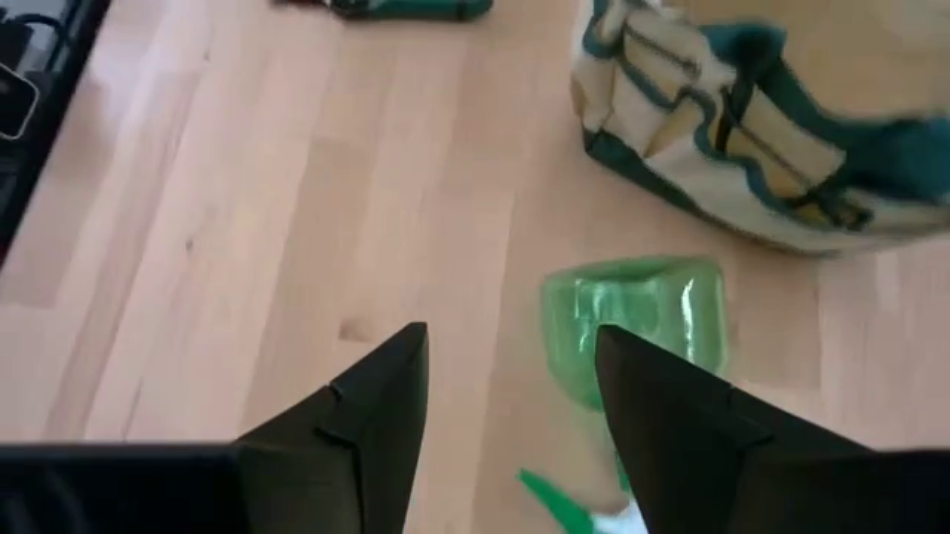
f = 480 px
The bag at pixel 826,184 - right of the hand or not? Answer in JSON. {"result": true}
